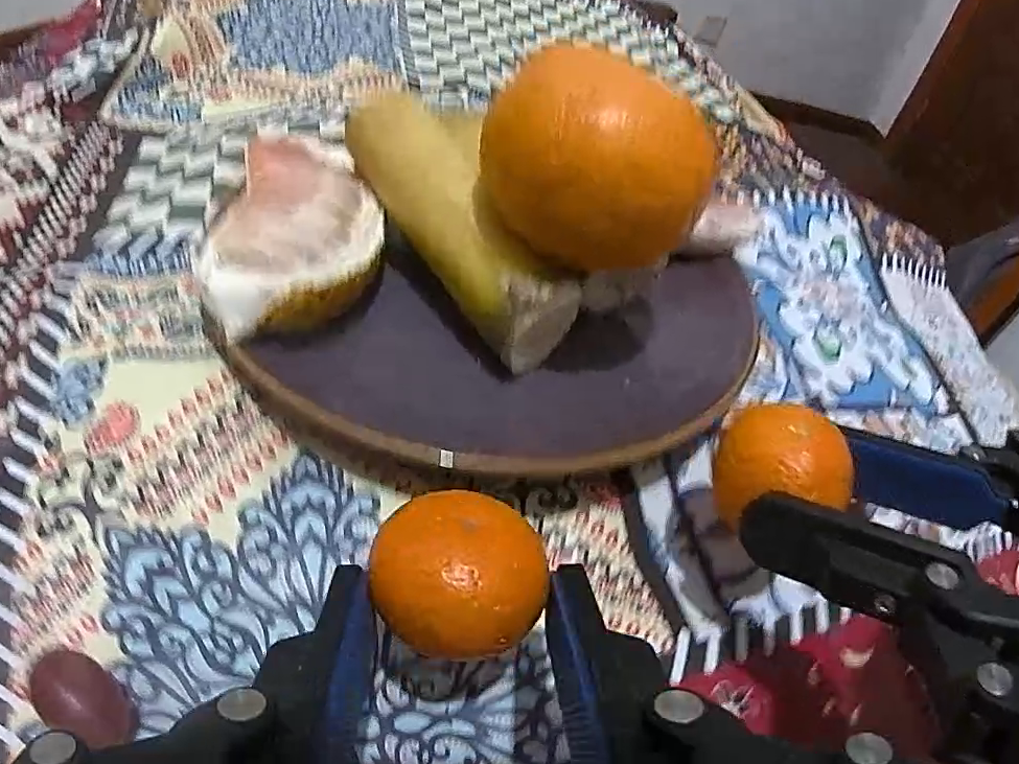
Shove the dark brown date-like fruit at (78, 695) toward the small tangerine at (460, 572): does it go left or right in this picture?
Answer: right
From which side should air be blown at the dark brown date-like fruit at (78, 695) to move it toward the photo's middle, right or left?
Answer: left
